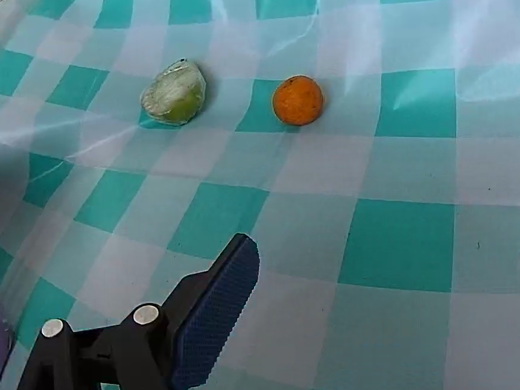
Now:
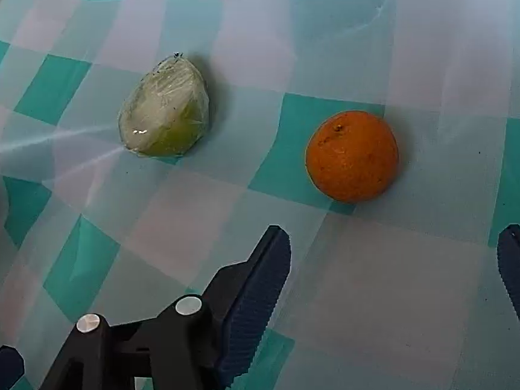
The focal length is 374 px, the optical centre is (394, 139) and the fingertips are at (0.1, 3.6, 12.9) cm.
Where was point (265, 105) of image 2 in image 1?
[242, 87]
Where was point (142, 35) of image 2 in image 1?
[148, 52]
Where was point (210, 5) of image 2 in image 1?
[202, 30]
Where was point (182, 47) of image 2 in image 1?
[184, 56]
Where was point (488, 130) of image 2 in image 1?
[372, 81]
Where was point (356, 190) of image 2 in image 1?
[301, 118]
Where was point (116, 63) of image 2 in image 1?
[129, 70]
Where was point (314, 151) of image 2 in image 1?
[277, 95]
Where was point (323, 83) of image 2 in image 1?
[277, 68]
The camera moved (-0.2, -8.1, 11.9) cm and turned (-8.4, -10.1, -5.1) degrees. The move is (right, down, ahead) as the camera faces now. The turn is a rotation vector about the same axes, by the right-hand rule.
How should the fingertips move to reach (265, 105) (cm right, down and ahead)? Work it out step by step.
Match in image 1: (242, 87)
Lens distortion: large, but it has little effect on this depth
With the camera's turn undone = (242, 87) rotated by (8.4, 10.1, 5.1) degrees = (318, 23)
Parallax in y = 23 - 105 = -82 px
Pixels from centre = 23 - 139 = -116 px
Depth = (focal length × move down - pixels from centre × move ahead) / parallax = (374 × (-8.1) - (-116) × 11.9) / (-82) = (-3029.4 - (-1380.4)) / (-82) = -1649 / (-82) = 20.1 cm
Right of the camera ≈ -7.2 cm
Down from the camera ≈ -1.9 cm
From the fingertips = (right, down, depth) - fingertips = (-7.2, -1.9, 20.1) - (0.1, 3.6, 12.9) = (-7.3, -5.5, 7.2) cm
Between the fingers? no
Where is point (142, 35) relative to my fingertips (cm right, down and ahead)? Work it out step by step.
Match in image 1: (148, 52)
Lens distortion: too large to triangulate
Depth by eye ≈ 21.4 cm
Right of the camera ≈ -17.9 cm
Down from the camera ≈ -7.3 cm
From the fingertips = (right, down, depth) - fingertips = (-17.9, -7.3, 21.4) - (0.1, 3.6, 12.9) = (-18.0, -10.9, 8.5) cm
Between the fingers? no
